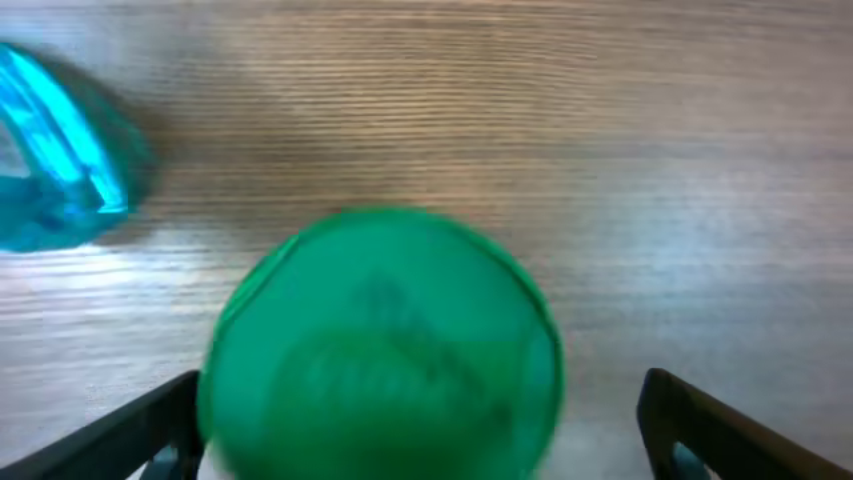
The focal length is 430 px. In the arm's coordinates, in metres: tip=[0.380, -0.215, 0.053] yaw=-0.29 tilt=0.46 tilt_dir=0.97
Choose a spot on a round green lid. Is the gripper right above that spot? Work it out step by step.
Round green lid: at (383, 372)
Going straight down, the gripper lands at: (422, 393)
Error right in the image ~ -0.010 m
Error up in the image ~ 0.010 m
Image right, in the arm's axes = (cos(yaw), sin(yaw)) = (cos(-0.29), sin(-0.29)) = (0.958, -0.286)
Image up, in the arm's axes = (-sin(yaw), cos(yaw)) = (0.286, 0.958)
Move = error right * image right + error up * image up = -0.010 * (0.958, -0.286) + 0.010 * (0.286, 0.958) = (-0.007, 0.012) m
Target = tip + move = (0.380, -0.215) + (-0.007, 0.012) = (0.373, -0.203) m
Length of the move = sqrt((-0.007)**2 + 0.012**2) = 0.014 m
Lined up (within 0.02 m)? 0.014 < 0.02, so yes
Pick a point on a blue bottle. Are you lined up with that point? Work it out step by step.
Blue bottle: at (75, 155)
Going straight down, the gripper lands at: (422, 393)
Error right in the image ~ -0.096 m
Error up in the image ~ 0.056 m
Image right, in the arm's axes = (cos(yaw), sin(yaw)) = (cos(-0.29), sin(-0.29)) = (0.958, -0.286)
Image up, in the arm's axes = (-sin(yaw), cos(yaw)) = (0.286, 0.958)
Move = error right * image right + error up * image up = -0.096 * (0.958, -0.286) + 0.056 * (0.286, 0.958) = (-0.076, 0.081) m
Target = tip + move = (0.380, -0.215) + (-0.076, 0.081) = (0.304, -0.134) m
Length of the move = sqrt((-0.076)**2 + 0.081**2) = 0.111 m
Lined up (within 0.02 m)? 0.111 >= 0.02, so no
